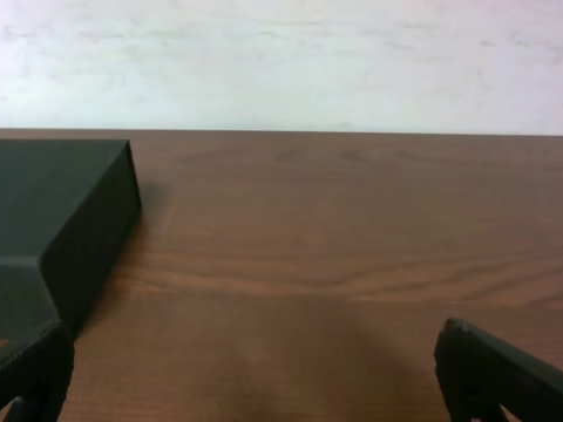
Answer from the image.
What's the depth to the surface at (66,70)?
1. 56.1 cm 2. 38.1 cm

1

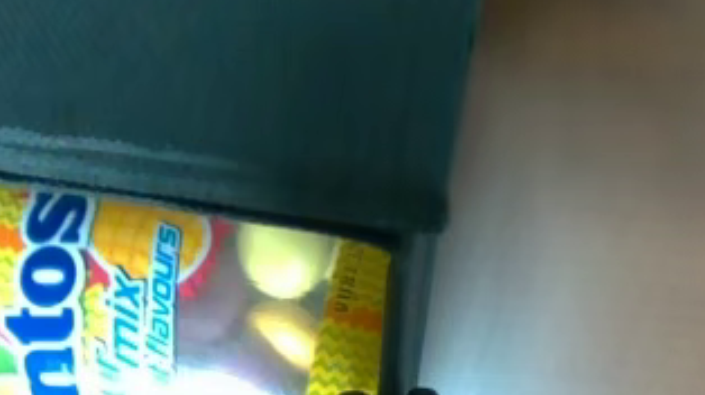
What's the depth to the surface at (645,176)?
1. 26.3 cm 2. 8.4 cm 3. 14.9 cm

3

